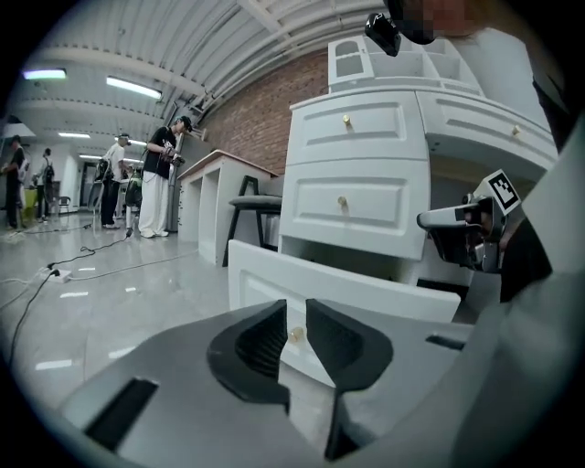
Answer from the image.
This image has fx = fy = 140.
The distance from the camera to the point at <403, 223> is 25.0 centimeters.
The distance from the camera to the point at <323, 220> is 35.6 centimeters.
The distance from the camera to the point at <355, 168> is 30.0 centimeters.
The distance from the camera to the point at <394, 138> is 24.3 centimeters.
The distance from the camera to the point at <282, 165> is 124.3 centimeters.
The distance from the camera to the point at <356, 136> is 29.2 centimeters.
